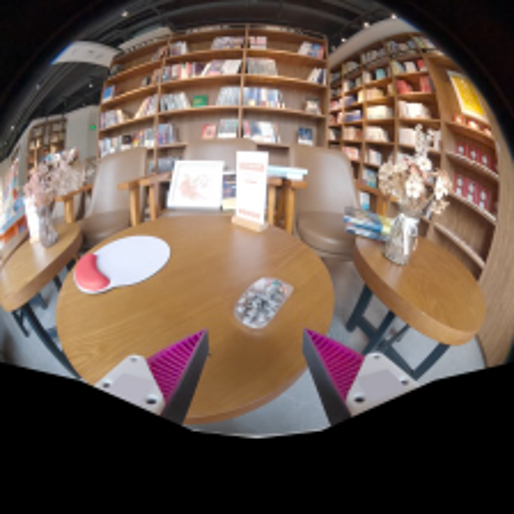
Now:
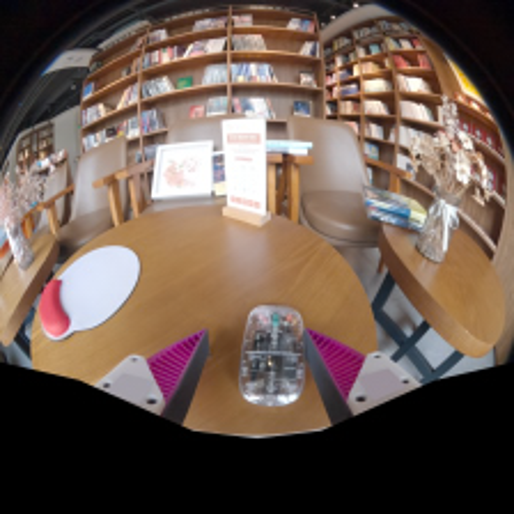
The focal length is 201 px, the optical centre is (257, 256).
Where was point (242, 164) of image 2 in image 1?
[249, 185]
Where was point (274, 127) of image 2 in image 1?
[278, 151]
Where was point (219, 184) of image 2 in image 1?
[226, 200]
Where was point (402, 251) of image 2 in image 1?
[370, 257]
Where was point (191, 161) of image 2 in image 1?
[204, 178]
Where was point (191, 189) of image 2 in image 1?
[202, 202]
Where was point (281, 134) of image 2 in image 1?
[283, 158]
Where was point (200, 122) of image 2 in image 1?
[214, 144]
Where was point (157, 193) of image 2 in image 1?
[172, 202]
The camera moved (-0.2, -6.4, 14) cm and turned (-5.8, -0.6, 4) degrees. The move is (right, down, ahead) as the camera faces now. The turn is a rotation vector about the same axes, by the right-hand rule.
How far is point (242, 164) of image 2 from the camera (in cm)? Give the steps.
Match in image 1: (249, 185)
Lens distortion: too large to triangulate
Depth by eye ≈ 37.5 cm
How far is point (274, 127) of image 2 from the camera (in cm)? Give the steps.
Match in image 1: (278, 151)
Lens distortion: too large to triangulate
Depth by eye ≈ 177.4 cm
